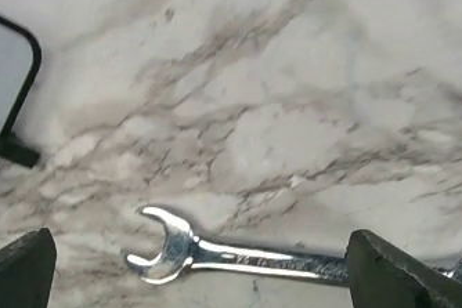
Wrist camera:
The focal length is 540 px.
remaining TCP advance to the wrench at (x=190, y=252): 9.1 centimetres.
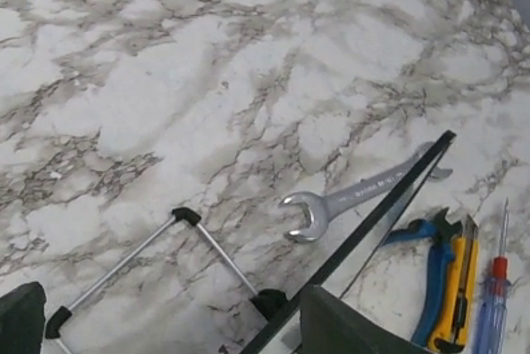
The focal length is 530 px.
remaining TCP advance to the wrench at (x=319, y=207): 24.7 centimetres.
